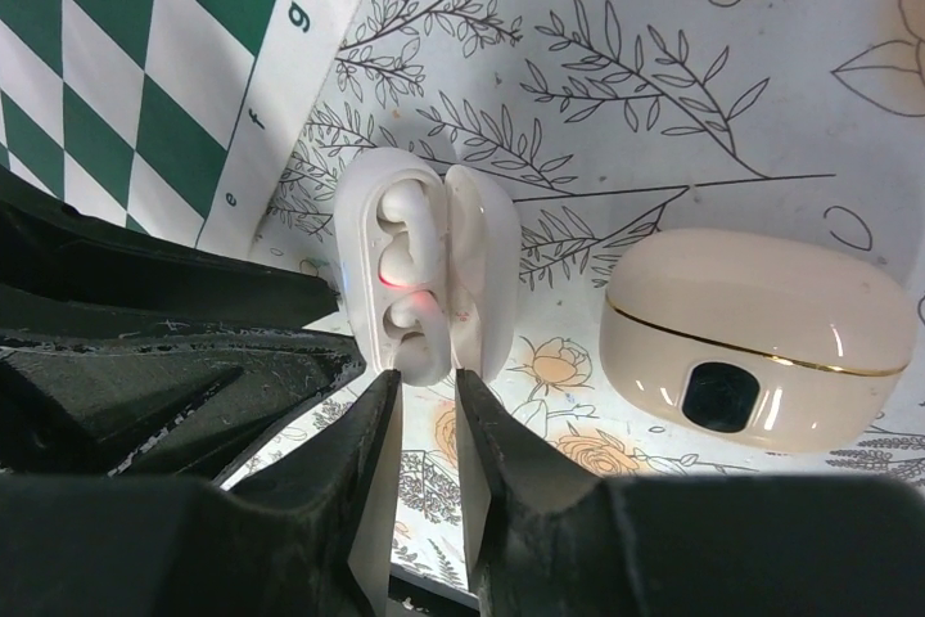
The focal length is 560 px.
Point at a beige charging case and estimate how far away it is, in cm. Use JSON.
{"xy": [759, 330], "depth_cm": 9.9}
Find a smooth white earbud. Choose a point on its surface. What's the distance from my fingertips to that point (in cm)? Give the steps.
Where the fingertips would meet: pixel (427, 383), depth ≈ 14.9 cm
Smooth white earbud: pixel (423, 354), depth ≈ 14.4 cm
Ahead = object depth − fingertip depth = 14.4 − 14.9 = -0.5 cm
Right of the fingertips ≈ -0.1 cm
Down from the fingertips ≈ -0.8 cm
Distance = √(ahead² + right² + down²) = √((-0.5)² + (-0.1)² + (-0.8)²) = 0.9 cm
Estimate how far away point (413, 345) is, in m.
0.145
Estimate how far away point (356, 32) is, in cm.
13.3
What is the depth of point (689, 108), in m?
0.106
